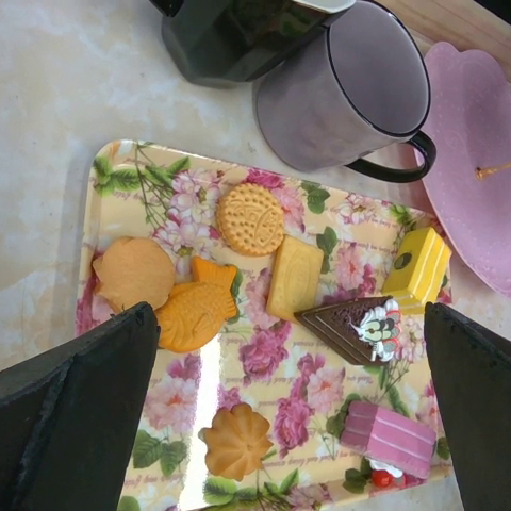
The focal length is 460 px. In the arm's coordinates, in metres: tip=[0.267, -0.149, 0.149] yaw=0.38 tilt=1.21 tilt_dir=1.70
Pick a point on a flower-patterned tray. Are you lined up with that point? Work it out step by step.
Flower-patterned tray: pixel (267, 367)
Going straight down, the gripper lands at: (155, 341)
Error right in the image ~ 0.072 m
Error up in the image ~ -0.013 m
Image right, in the arm's axes = (cos(yaw), sin(yaw)) = (cos(0.38), sin(0.38)) = (0.929, 0.371)
Image up, in the arm's axes = (-sin(yaw), cos(yaw)) = (-0.371, 0.929)
Move = error right * image right + error up * image up = 0.072 * (0.929, 0.371) + (-0.013) * (-0.371, 0.929) = (0.072, 0.015) m
New position = tip + move = (0.267, -0.149) + (0.072, 0.015) = (0.339, -0.134) m
Distance to move = sqrt(0.072**2 + 0.015**2) = 0.074 m
Lined up (within 0.02 m)? 0.074 >= 0.02, so no
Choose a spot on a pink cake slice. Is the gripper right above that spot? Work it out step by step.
Pink cake slice: pixel (383, 435)
Going straight down, the gripper lands at: (155, 341)
Error right in the image ~ 0.150 m
Error up in the image ~ -0.056 m
Image right, in the arm's axes = (cos(yaw), sin(yaw)) = (cos(0.38), sin(0.38)) = (0.929, 0.371)
Image up, in the arm's axes = (-sin(yaw), cos(yaw)) = (-0.371, 0.929)
Move = error right * image right + error up * image up = 0.150 * (0.929, 0.371) + (-0.056) * (-0.371, 0.929) = (0.160, 0.004) m
New position = tip + move = (0.267, -0.149) + (0.160, 0.004) = (0.427, -0.145) m
Distance to move = sqrt(0.160**2 + 0.004**2) = 0.160 m
Lined up (within 0.02 m)? 0.160 >= 0.02, so no
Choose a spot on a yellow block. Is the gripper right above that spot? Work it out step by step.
Yellow block: pixel (415, 277)
Going straight down, the gripper lands at: (155, 341)
Error right in the image ~ 0.186 m
Error up in the image ~ 0.056 m
Image right, in the arm's axes = (cos(yaw), sin(yaw)) = (cos(0.38), sin(0.38)) = (0.929, 0.371)
Image up, in the arm's axes = (-sin(yaw), cos(yaw)) = (-0.371, 0.929)
Move = error right * image right + error up * image up = 0.186 * (0.929, 0.371) + 0.056 * (-0.371, 0.929) = (0.152, 0.121) m
New position = tip + move = (0.267, -0.149) + (0.152, 0.121) = (0.419, -0.028) m
Distance to move = sqrt(0.152**2 + 0.121**2) = 0.194 m
Lined up (within 0.02 m)? 0.194 >= 0.02, so no
